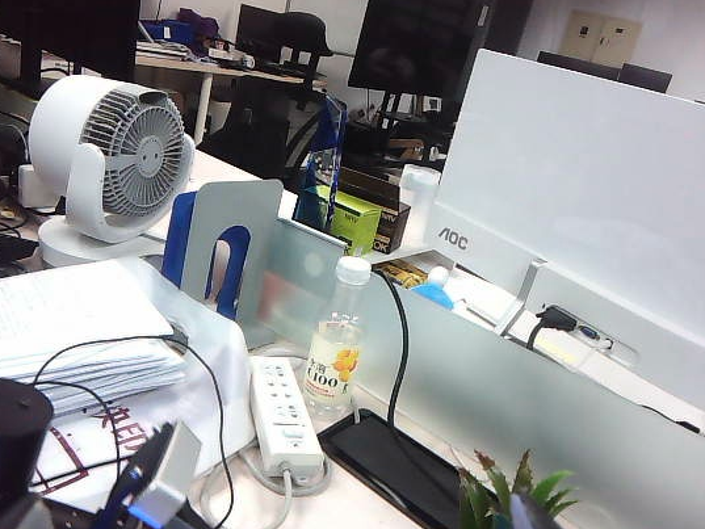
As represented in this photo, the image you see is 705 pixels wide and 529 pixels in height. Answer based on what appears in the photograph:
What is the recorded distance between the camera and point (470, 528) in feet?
0.93

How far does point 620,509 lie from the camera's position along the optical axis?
649 mm

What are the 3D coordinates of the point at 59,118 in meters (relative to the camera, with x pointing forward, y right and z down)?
(0.836, -0.413, -0.206)

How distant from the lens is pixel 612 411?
63.7 cm

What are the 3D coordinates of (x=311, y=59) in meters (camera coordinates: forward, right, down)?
(2.317, -0.158, -0.793)

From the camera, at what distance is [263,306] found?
0.92m

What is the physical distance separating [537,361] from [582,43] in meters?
6.49

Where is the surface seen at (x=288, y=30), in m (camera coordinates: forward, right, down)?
(2.286, -0.246, -0.893)

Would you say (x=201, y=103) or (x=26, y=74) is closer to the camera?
(x=26, y=74)

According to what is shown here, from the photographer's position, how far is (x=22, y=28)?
4.456ft

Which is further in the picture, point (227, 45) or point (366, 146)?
point (366, 146)

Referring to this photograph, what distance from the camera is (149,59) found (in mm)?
3377

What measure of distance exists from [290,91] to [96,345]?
6.501 feet

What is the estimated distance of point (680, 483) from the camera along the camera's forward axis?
0.61 m

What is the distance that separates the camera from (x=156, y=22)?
3792 millimetres

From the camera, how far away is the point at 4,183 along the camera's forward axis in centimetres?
109.7

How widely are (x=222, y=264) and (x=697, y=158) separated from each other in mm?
621

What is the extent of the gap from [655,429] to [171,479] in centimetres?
49.6

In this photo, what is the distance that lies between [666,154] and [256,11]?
4.25m

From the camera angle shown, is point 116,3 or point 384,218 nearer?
point 384,218

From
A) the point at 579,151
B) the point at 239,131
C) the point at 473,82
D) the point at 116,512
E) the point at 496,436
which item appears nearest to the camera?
the point at 116,512

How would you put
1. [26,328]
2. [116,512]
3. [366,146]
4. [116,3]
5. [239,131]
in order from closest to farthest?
[116,512] → [26,328] → [116,3] → [239,131] → [366,146]

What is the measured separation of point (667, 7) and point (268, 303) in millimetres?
6629
